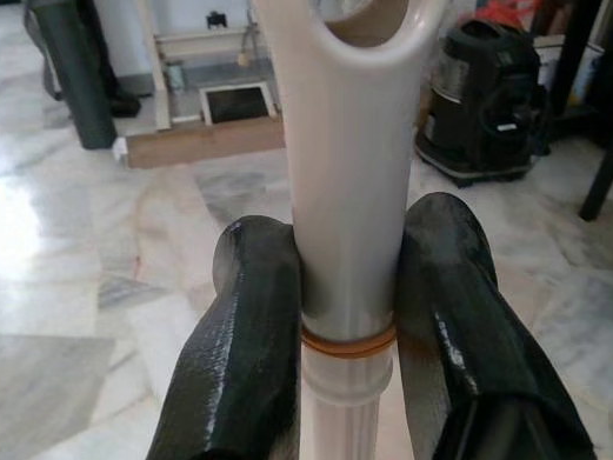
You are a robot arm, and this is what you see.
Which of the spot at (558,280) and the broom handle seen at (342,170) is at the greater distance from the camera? spot at (558,280)
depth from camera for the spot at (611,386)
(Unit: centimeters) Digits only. 90.9
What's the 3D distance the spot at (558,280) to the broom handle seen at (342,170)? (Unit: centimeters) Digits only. 120.3
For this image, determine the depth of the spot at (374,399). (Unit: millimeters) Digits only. 116
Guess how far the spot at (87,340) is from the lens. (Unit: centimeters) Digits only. 102.2
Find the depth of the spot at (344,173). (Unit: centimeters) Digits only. 7.3
